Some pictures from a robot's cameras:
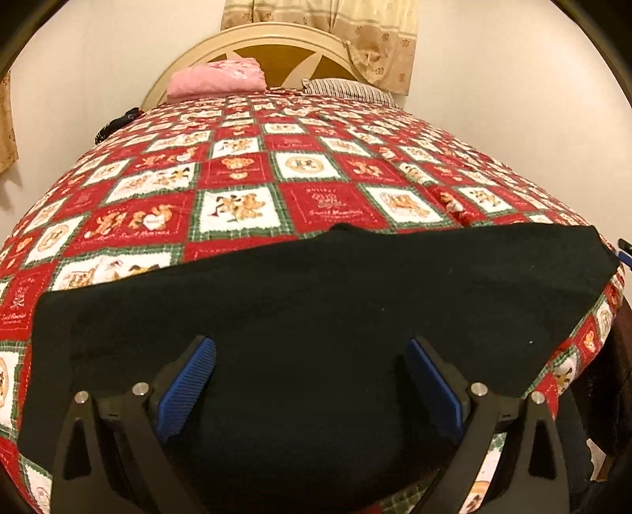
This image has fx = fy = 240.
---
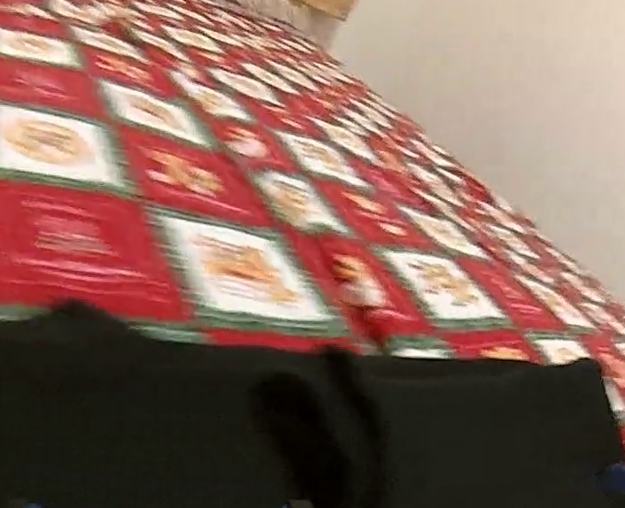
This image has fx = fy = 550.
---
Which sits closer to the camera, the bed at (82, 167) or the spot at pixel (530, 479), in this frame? spot at pixel (530, 479)
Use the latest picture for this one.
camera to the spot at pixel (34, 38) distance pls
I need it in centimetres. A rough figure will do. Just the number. 43
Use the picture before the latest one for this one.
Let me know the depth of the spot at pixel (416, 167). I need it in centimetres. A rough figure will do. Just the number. 37
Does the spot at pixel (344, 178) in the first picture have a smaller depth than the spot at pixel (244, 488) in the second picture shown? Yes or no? No
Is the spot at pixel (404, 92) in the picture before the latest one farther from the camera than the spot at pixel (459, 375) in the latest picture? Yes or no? Yes
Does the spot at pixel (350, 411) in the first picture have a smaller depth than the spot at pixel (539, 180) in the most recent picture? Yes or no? Yes
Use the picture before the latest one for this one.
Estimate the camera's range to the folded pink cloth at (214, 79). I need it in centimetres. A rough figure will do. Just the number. 92
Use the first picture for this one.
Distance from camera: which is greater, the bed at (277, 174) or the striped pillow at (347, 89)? striped pillow
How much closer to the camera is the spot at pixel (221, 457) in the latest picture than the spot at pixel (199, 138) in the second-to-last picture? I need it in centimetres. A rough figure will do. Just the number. 22
